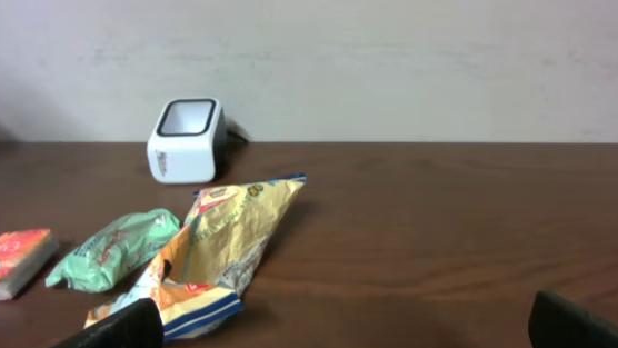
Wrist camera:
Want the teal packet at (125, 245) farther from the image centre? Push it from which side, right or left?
Right.
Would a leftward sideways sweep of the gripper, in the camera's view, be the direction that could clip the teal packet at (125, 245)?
Yes.
